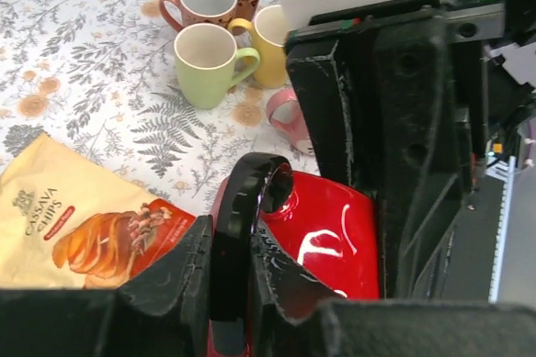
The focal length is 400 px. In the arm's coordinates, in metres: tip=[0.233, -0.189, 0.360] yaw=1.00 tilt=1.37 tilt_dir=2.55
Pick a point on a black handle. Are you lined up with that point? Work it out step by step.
Black handle: pixel (245, 214)
Spot straight below the gripper: (229, 226)
Error right in the picture ≈ 0.004 m
Error up in the picture ≈ -0.004 m
Picture right, in the arm's axes = (cos(yaw), sin(yaw)) = (cos(1.00), sin(1.00)) = (0.540, 0.841)
Picture up, in the arm's axes = (-sin(yaw), cos(yaw)) = (-0.841, 0.540)
Move = error right * picture right + error up * picture up = 0.004 * (0.540, 0.841) + (-0.004) * (-0.841, 0.540) = (0.006, 0.001) m
Target = tip + move = (0.233, -0.189) + (0.006, 0.001) = (0.239, -0.188) m
Distance to move = sqrt(0.006^2 + 0.001^2) = 0.006 m
Lined up (within 0.02 m)? 0.006 < 0.02, so yes
